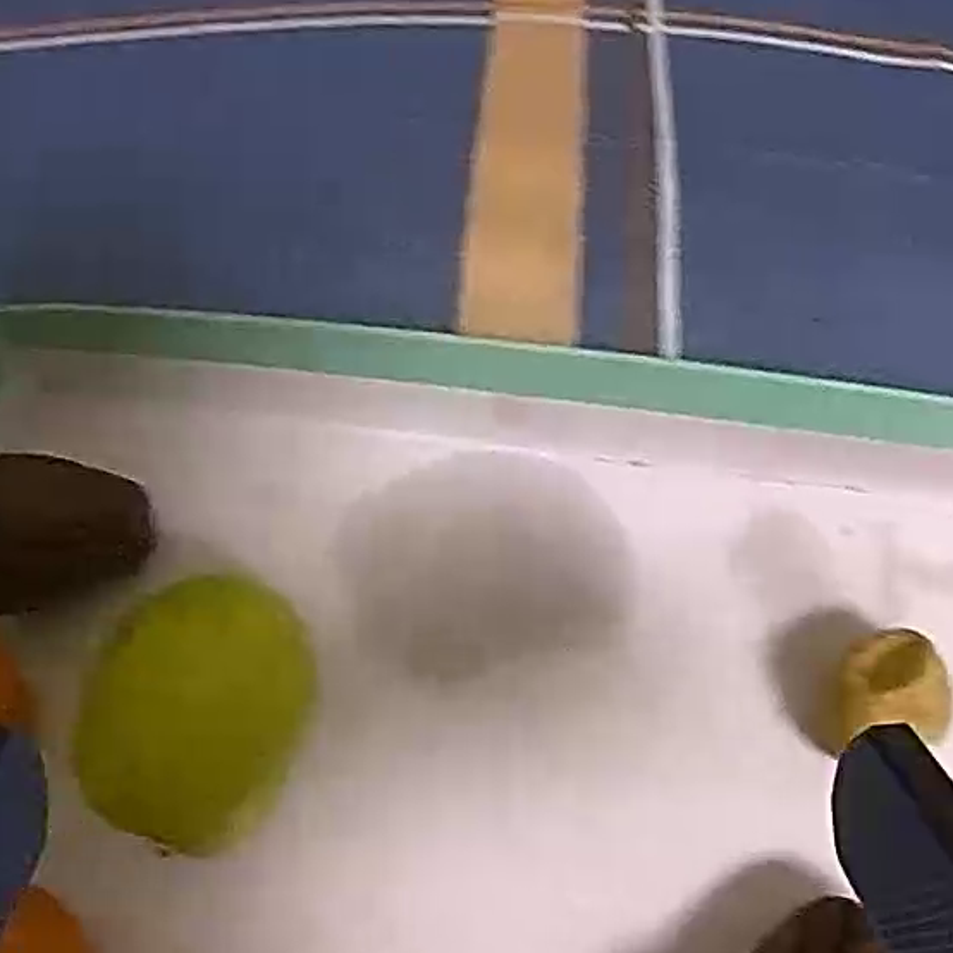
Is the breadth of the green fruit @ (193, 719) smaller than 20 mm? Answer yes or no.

no

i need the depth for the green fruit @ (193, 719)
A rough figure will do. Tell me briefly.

The depth is 164 mm.

